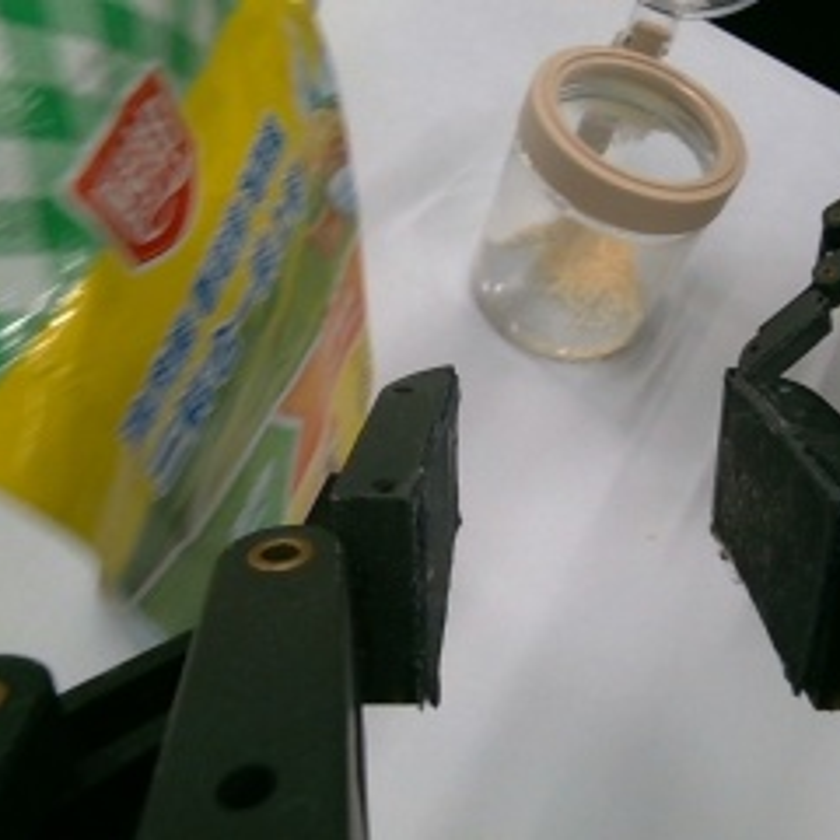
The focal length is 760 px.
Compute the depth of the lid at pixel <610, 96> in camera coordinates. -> about 28.5 cm
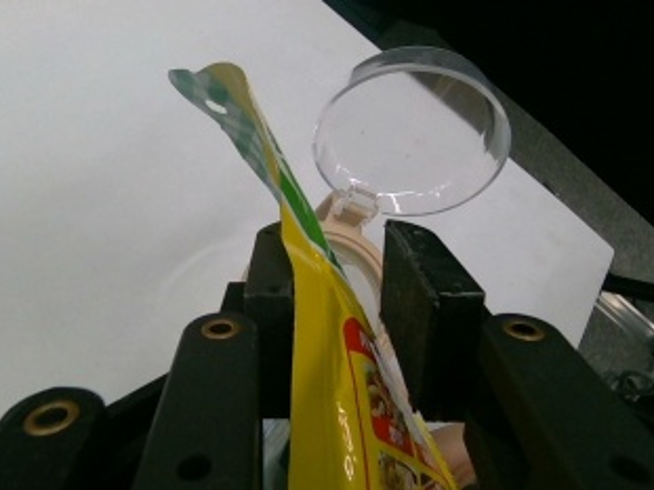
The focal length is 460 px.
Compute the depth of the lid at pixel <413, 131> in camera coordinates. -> about 19.5 cm
